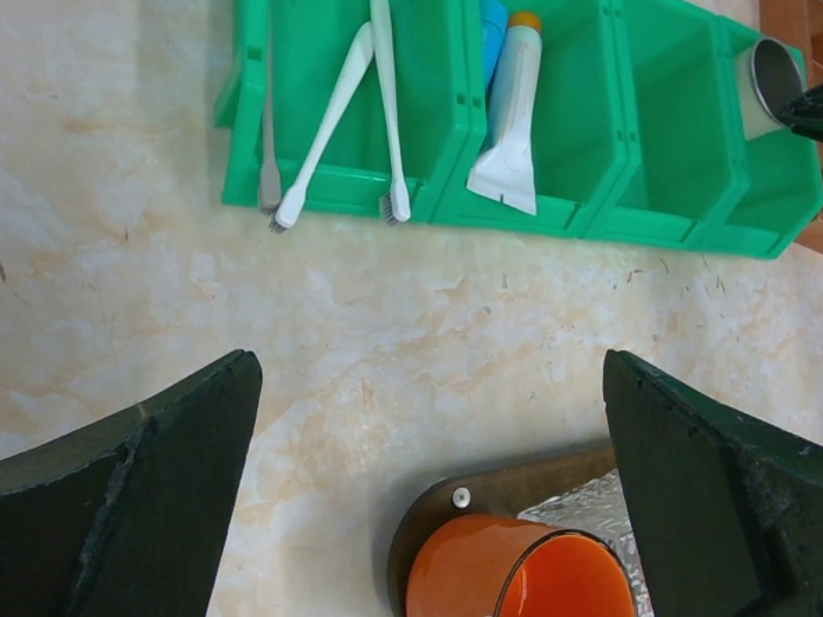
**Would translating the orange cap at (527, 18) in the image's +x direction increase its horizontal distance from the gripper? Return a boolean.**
True

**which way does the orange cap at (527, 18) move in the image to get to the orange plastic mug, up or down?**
Down

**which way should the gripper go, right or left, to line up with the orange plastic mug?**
Right

